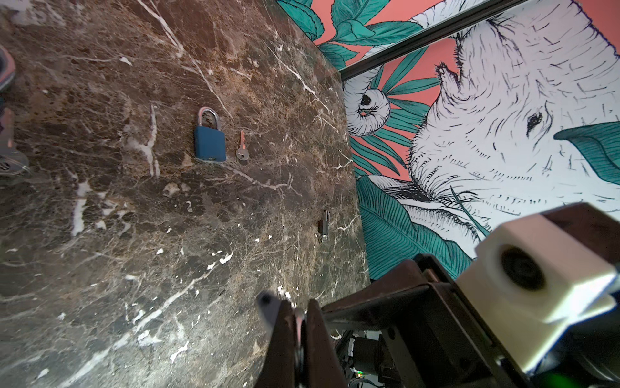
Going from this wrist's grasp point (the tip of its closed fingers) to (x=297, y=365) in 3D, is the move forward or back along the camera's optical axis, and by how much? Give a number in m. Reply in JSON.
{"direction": "back", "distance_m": 0.031}

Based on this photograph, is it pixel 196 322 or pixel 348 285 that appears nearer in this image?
pixel 196 322

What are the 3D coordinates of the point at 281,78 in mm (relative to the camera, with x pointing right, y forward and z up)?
(-45, 445, 207)

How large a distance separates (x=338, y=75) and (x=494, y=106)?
1.525 ft

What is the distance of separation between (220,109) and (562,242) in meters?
0.33

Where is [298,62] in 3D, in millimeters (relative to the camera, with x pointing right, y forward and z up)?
(-11, 517, 276)

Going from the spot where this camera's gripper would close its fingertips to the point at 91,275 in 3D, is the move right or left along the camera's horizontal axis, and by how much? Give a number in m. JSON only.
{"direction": "left", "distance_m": 0.165}

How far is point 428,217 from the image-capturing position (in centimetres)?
70.2

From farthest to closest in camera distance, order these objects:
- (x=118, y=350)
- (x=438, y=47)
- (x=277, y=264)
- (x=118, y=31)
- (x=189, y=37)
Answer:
(x=438, y=47)
(x=277, y=264)
(x=189, y=37)
(x=118, y=31)
(x=118, y=350)

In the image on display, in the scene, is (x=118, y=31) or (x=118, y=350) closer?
(x=118, y=350)

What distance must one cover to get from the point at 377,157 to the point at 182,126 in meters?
0.67

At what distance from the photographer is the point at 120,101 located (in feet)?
0.67

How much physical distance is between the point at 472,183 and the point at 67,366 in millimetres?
834

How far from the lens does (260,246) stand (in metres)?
0.33

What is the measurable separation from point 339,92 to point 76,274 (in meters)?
0.74

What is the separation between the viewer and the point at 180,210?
23.6cm

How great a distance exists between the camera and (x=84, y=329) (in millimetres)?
163

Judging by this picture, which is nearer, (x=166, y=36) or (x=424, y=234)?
(x=166, y=36)

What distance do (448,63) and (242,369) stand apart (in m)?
0.87

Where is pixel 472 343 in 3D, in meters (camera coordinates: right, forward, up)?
(0.095, 0.123, -0.082)

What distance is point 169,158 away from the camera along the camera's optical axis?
0.767 feet

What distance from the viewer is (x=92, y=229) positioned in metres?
0.17

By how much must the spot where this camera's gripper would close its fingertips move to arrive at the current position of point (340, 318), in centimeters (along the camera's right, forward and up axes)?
(2.5, 4.8, -2.9)

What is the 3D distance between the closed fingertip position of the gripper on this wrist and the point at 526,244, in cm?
10.3

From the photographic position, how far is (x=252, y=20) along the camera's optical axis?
0.39 meters

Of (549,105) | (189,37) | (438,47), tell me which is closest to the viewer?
(189,37)

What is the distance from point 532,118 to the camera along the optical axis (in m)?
0.57
